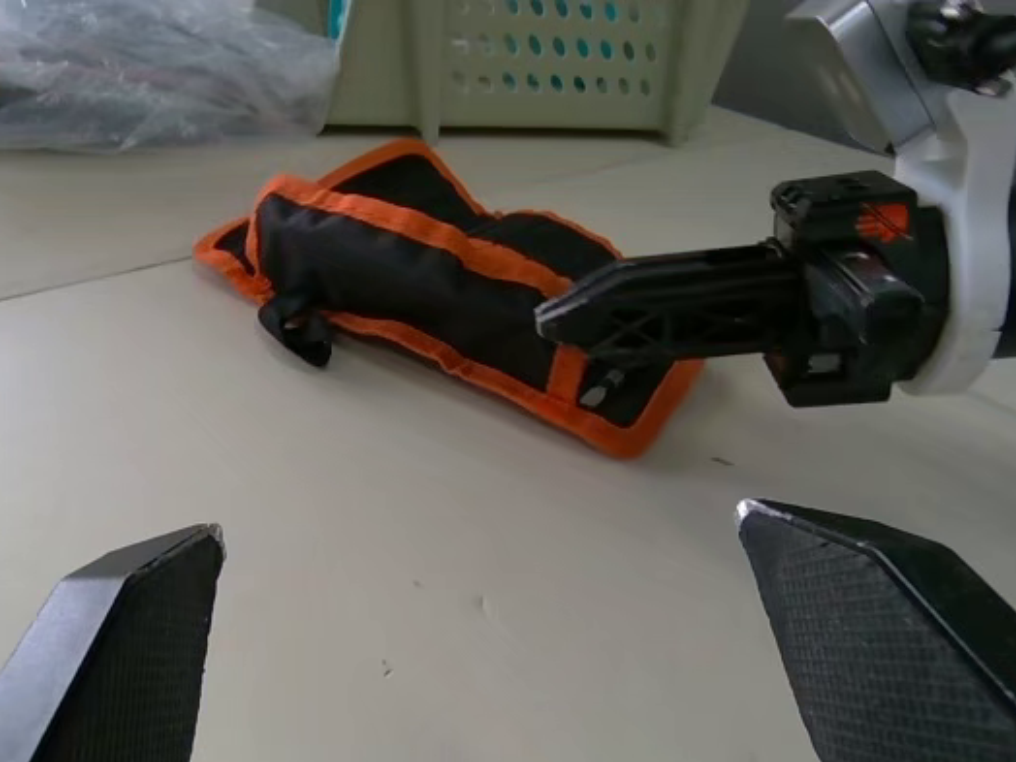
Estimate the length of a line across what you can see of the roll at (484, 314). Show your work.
True span ≈ 17.5 cm
Endpoints: (260, 198), (671, 412)
Apparent span = √((671 - 260)² + (412 - 198)²) = 463 px
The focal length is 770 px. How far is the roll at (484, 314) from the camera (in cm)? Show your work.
Distance from the camera = focal length × true span / apparent span = 770 × 17.5 / 463 = 29.1 cm
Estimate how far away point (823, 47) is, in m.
0.189
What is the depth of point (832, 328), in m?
0.201
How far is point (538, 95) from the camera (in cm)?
51.5
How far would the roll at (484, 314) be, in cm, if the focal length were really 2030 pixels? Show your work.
Distance from the camera = focal length × true span / apparent span = 2030 × 17.5 / 463 = 76.7 cm
